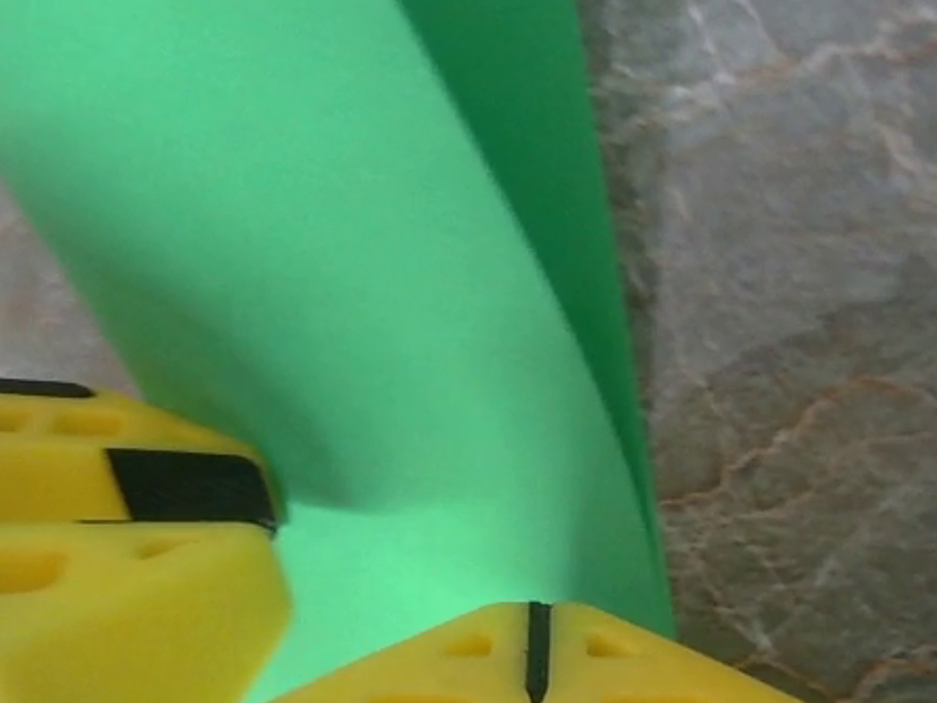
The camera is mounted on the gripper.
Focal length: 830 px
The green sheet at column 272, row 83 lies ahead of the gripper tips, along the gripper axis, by 27mm.
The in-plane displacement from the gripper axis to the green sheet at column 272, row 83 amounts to 31mm left and 57mm up.
